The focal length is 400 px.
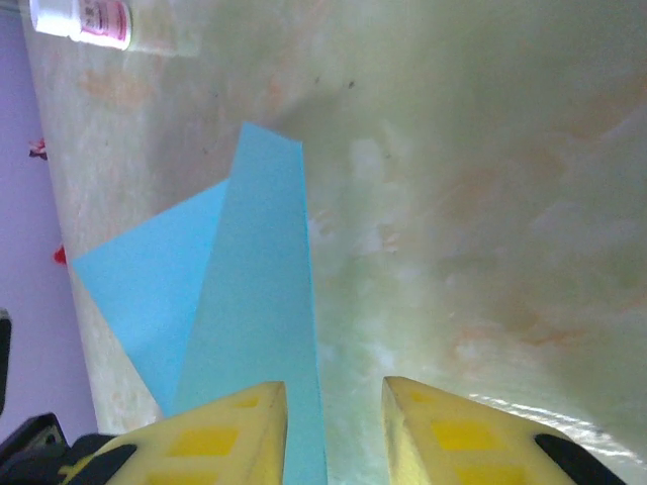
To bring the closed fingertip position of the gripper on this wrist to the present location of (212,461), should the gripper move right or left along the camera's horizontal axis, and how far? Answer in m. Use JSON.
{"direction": "left", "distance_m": 0.019}

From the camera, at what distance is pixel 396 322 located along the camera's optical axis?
129 mm

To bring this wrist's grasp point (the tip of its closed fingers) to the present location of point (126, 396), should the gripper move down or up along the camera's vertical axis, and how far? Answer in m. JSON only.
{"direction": "down", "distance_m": 0.126}

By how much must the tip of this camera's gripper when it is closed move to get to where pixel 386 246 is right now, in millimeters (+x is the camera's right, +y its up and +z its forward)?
(18, 36, 34)

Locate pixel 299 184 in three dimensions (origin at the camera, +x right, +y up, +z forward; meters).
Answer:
(-0.010, 0.023, 0.154)

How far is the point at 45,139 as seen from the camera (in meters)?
0.551

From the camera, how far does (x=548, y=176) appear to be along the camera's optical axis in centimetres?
8.9

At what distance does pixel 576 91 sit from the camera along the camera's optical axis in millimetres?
83

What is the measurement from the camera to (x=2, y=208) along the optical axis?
58.2 centimetres

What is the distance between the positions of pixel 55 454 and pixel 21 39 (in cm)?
72.7

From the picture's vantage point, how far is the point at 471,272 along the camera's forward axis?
10.7 cm

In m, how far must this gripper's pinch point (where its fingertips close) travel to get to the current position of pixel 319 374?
0.072

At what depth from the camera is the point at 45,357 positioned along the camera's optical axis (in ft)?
1.959

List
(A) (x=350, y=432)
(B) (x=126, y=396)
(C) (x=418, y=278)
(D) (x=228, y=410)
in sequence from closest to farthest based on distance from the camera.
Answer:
(D) (x=228, y=410)
(C) (x=418, y=278)
(A) (x=350, y=432)
(B) (x=126, y=396)

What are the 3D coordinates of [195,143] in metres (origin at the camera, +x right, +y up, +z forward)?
(-0.072, 0.054, 0.215)

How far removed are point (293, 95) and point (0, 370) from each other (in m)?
0.148

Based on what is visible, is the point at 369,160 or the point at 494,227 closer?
the point at 494,227

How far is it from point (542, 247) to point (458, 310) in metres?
0.029

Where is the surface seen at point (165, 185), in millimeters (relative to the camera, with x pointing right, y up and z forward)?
(-105, 38, 255)

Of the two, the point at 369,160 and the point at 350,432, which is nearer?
the point at 369,160

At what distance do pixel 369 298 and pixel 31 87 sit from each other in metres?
0.736

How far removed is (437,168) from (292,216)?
2.63 inches

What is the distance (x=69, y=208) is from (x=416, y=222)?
52.4 centimetres

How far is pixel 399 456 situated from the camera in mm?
75

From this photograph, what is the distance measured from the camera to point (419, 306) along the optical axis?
0.121 meters

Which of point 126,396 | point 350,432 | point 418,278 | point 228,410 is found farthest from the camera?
point 126,396
